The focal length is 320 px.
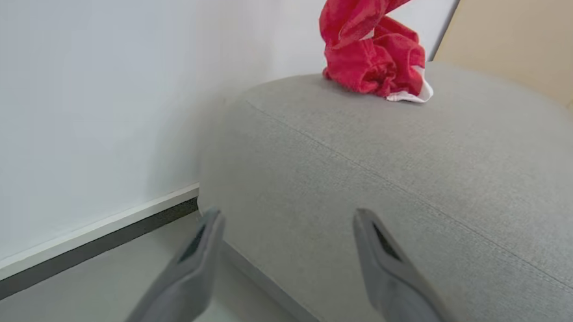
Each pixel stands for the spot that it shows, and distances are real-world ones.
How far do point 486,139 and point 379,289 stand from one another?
0.43 m

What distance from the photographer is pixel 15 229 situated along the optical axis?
1.366 ft

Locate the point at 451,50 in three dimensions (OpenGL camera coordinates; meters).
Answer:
(0.700, 0.467, -1.393)

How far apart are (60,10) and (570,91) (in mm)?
1532

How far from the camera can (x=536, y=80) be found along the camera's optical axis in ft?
4.03

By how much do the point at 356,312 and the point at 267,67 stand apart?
1.680 ft

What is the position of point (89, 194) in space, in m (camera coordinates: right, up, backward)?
(-0.311, -0.053, -0.489)

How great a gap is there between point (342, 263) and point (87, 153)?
0.39 metres

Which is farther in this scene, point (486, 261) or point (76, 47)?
point (76, 47)

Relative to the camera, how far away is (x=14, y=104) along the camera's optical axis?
361mm

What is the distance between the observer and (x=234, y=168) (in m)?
0.45

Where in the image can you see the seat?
[447, 174]

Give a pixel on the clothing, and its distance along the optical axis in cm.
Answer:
[373, 58], 45.8 cm

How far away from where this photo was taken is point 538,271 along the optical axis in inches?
11.18

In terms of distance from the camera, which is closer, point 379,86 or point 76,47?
point 76,47

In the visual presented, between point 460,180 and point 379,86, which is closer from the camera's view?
point 460,180

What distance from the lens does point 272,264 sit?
17.54 inches

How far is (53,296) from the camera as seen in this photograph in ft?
1.50

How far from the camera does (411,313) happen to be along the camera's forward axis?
0.216 feet
